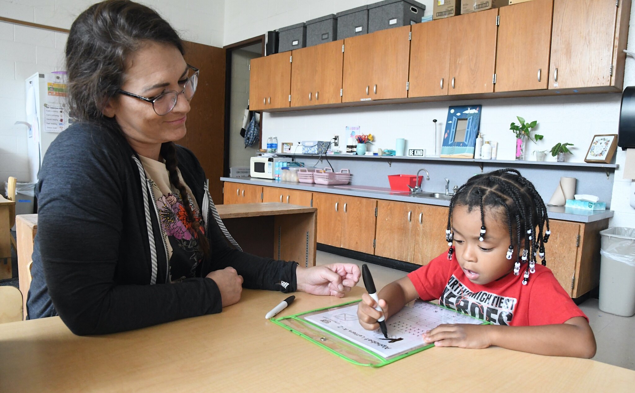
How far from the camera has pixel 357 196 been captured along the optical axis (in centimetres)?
424

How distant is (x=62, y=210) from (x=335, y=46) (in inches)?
169

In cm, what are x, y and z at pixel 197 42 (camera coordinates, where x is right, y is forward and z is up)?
(-177, 644, 227)

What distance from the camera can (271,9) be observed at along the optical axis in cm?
595

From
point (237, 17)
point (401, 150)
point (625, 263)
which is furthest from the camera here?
point (237, 17)

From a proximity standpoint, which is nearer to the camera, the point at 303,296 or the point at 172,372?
the point at 172,372

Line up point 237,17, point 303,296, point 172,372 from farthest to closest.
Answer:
point 237,17
point 303,296
point 172,372

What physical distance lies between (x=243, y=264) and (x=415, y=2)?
382 cm

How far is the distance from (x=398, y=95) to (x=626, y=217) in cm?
208

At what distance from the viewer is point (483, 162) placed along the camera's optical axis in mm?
3883

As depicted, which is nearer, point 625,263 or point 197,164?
point 197,164

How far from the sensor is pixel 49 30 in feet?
17.6

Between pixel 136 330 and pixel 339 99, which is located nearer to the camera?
pixel 136 330

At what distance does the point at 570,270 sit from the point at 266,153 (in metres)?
4.04

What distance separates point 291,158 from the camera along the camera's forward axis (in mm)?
5789

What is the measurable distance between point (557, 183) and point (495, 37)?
1.28m

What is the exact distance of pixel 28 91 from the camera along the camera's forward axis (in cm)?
523

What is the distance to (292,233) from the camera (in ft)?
8.72

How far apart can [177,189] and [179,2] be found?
610cm

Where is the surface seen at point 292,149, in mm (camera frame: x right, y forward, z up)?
(-328, 5664, 603)

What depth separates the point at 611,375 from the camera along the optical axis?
0.75 meters

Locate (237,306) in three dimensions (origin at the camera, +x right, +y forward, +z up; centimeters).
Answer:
(-18, 101, -26)

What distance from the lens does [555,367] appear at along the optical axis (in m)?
0.78
